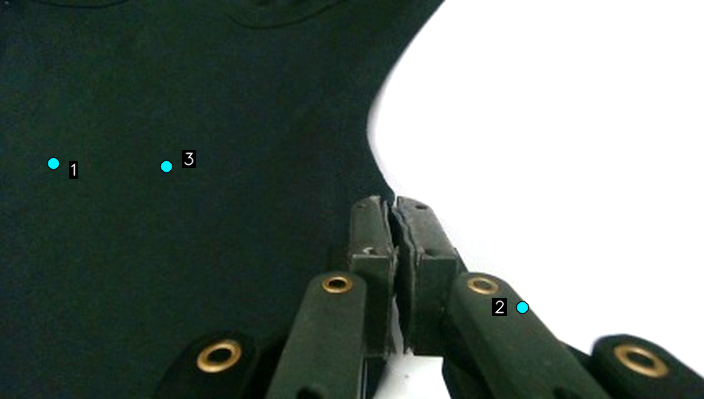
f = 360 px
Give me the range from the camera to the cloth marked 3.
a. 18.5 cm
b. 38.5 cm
a.
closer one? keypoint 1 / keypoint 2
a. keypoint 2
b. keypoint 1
a.
